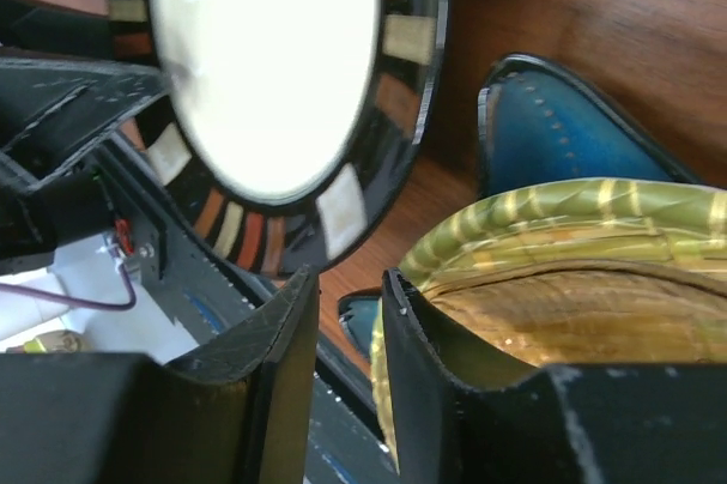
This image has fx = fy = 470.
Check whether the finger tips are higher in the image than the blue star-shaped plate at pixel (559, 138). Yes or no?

no

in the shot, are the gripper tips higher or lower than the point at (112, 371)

higher

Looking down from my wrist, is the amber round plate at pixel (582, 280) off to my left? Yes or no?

no

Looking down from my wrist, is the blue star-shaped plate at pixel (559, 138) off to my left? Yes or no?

no

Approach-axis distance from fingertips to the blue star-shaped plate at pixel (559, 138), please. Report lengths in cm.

1.1 cm

